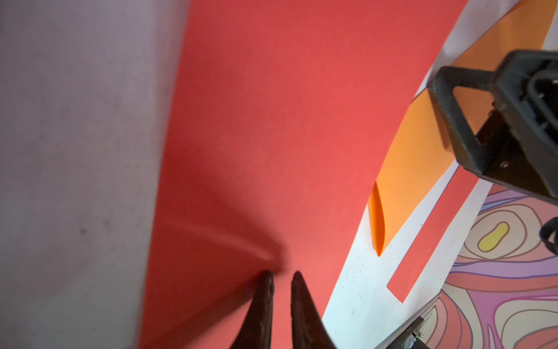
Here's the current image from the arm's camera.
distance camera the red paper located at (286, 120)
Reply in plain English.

Maybe 0.070m.

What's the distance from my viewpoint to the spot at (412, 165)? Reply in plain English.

0.153m from the camera.

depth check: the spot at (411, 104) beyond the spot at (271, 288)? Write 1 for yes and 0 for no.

1

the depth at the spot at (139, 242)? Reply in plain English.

Approximately 0.058m.

